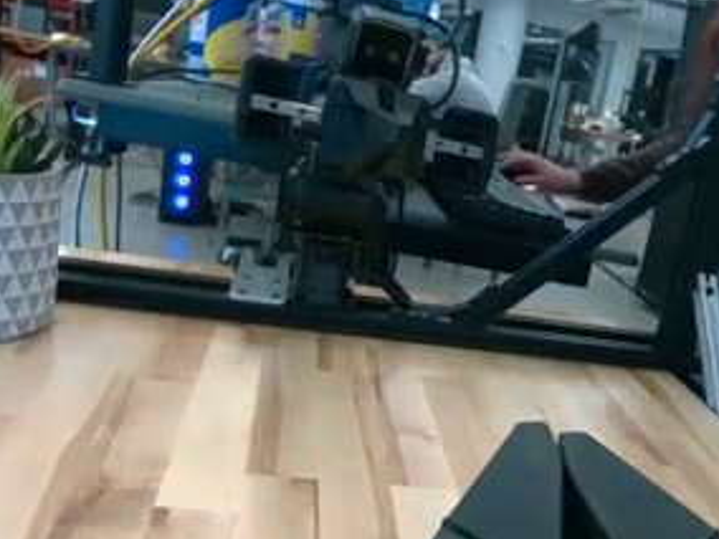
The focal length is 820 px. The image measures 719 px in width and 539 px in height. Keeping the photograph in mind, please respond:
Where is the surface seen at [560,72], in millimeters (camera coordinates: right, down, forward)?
(1000, -974, 4007)

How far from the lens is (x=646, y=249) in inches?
34.76

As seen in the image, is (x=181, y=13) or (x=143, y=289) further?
(x=181, y=13)

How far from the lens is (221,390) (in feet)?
1.622

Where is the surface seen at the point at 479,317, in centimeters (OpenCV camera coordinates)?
(10.1, 4.0, 67.6)

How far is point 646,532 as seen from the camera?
7.1 cm

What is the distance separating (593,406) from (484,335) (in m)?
0.135

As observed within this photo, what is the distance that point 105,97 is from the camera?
1.004m

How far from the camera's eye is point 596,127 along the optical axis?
3976 millimetres

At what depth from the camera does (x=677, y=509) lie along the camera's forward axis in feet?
0.247

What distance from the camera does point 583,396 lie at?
0.574m

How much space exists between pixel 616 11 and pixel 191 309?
3.770 m

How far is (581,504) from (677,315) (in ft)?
2.355

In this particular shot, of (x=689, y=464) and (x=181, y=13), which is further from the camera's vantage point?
(x=181, y=13)

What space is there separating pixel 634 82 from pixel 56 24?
280.7 centimetres

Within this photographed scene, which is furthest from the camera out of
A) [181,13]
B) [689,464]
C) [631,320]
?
[181,13]

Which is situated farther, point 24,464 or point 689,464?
point 689,464

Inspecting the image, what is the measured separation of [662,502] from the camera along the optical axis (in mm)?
77

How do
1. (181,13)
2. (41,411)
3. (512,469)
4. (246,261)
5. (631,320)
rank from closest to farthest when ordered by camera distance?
1. (512,469)
2. (41,411)
3. (246,261)
4. (631,320)
5. (181,13)

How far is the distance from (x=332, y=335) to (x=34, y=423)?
0.767 feet

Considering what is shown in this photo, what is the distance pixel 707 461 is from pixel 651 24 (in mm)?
3746

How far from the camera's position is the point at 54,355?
0.502 m

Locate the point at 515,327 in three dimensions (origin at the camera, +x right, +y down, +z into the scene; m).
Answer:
(0.140, 0.052, 0.721)
